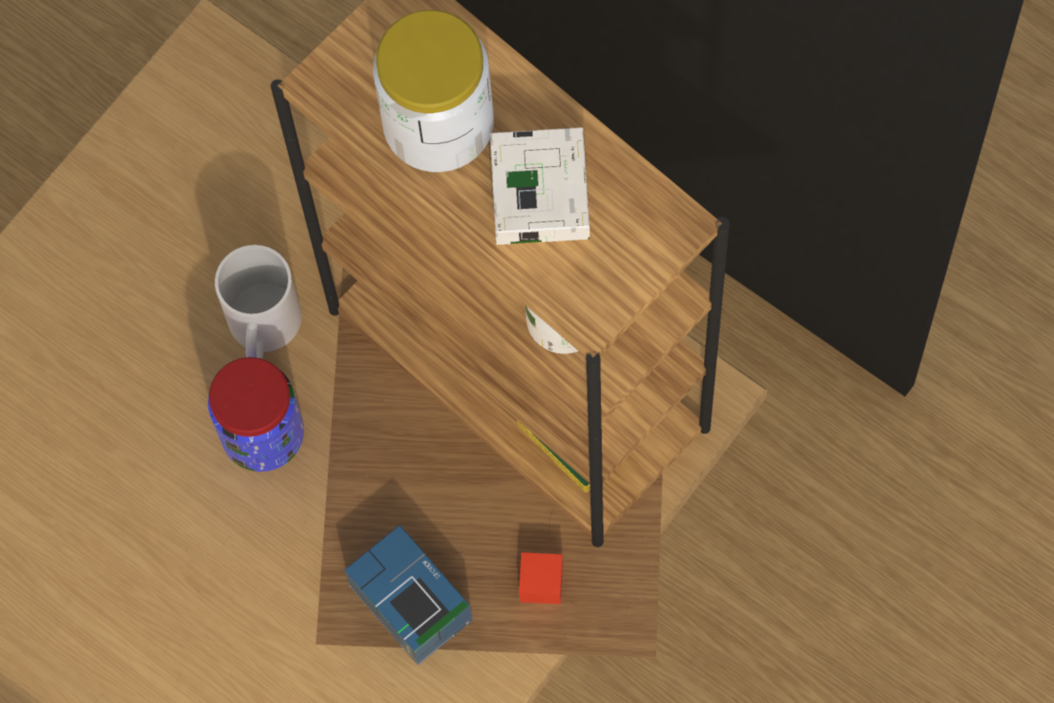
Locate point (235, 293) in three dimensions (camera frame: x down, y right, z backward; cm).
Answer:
(-5.6, -28.3, -302.0)

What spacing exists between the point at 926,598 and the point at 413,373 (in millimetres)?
1037

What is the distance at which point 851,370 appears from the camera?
388.8 cm

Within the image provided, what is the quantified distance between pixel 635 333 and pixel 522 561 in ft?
1.180

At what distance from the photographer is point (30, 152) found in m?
4.015

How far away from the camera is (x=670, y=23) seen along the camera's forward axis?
337.1 centimetres

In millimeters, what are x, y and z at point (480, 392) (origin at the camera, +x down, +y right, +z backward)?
(39, -45, -2980)

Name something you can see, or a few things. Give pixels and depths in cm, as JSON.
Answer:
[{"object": "block", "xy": [541, 578], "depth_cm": 289.5}]

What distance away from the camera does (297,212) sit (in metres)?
3.063

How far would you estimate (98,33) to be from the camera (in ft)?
13.345

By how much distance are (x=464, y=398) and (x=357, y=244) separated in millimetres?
217

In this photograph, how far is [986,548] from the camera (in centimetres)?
380.8

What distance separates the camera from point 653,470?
2950 millimetres

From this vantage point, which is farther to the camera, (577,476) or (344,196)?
(577,476)

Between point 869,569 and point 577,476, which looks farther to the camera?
point 869,569

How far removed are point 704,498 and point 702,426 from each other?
891mm

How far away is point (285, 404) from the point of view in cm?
287.2
